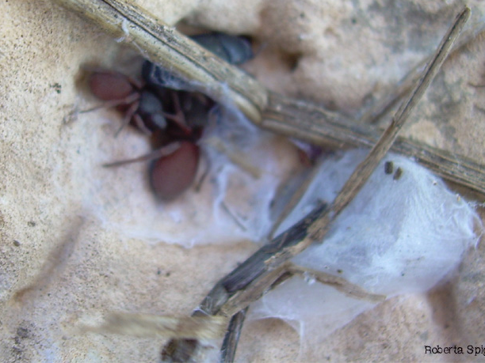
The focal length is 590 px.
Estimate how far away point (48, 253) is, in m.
0.049
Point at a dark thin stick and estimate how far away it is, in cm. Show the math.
Location: (314, 221)
Opposite edges: (171, 359), (468, 8)
Size in pixels = sqrt((468 - 171)^2 + (359 - 8)^2) = 460 px
True size ≈ 3.8 cm
Depth = focal length * true size / size in pixels = 590 * 3.8 / 460 = 4.9 cm
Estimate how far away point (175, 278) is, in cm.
5.2
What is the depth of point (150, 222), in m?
0.055
